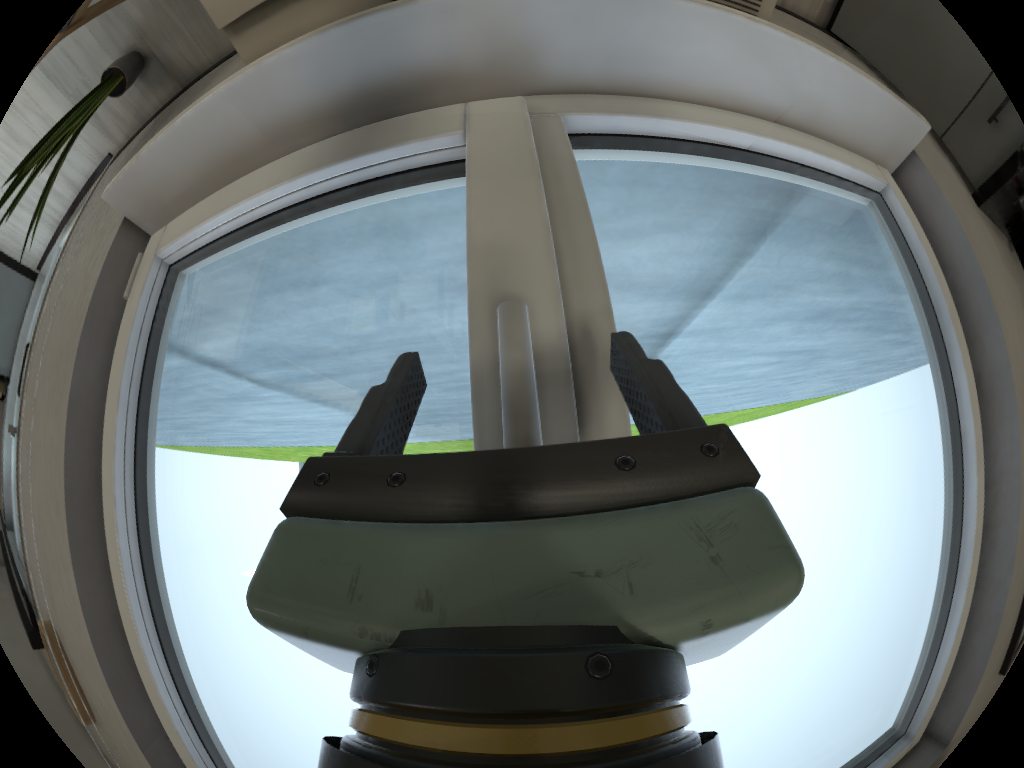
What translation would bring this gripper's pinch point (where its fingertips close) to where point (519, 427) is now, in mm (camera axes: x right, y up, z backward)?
(2, -30, 18)

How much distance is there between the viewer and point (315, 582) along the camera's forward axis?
0.049m

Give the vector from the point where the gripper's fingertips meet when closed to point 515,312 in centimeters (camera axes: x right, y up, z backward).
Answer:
(0.0, 2.2, 0.2)

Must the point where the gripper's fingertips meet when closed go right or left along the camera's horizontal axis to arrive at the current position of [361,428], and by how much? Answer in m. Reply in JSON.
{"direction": "left", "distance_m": 0.053}

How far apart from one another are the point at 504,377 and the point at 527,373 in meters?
0.011

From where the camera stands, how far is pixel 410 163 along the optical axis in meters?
0.294

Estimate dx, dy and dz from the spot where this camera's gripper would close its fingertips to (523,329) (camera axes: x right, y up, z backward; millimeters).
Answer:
(4, 14, 3)

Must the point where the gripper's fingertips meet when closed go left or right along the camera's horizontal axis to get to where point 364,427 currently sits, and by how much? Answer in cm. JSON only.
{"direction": "left", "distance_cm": 5.2}

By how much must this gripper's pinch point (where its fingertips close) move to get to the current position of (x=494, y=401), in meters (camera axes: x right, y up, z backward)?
(-0.012, -0.022, -0.038)

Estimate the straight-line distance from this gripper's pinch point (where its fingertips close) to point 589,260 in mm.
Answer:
126

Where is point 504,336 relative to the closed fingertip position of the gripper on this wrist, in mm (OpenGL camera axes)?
(-5, 10, 4)

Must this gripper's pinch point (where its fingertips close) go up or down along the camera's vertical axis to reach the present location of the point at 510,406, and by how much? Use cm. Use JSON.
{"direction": "down", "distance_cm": 2.2}

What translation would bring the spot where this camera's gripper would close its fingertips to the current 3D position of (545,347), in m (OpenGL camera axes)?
(0.018, 0.010, -0.043)

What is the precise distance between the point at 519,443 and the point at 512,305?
65mm

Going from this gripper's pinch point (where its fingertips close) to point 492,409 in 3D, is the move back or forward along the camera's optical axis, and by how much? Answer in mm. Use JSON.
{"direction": "forward", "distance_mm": 37}

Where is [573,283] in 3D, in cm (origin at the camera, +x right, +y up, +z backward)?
(4.4, 7.2, -23.9)

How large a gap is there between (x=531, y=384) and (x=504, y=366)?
1.5 centimetres

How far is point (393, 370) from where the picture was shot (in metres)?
0.145

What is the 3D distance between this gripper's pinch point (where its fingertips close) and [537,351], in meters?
0.046

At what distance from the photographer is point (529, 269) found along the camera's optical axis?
220mm
